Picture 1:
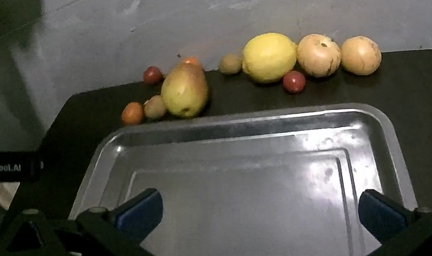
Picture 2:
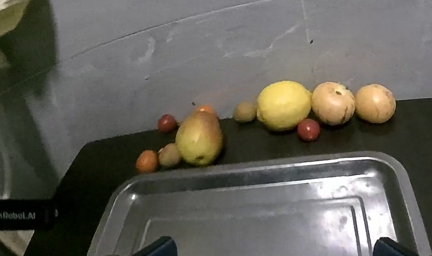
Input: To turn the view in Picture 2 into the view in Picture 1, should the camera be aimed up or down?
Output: down
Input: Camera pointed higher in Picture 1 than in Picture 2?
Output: no
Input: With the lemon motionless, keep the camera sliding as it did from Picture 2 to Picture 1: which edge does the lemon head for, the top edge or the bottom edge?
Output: the top edge
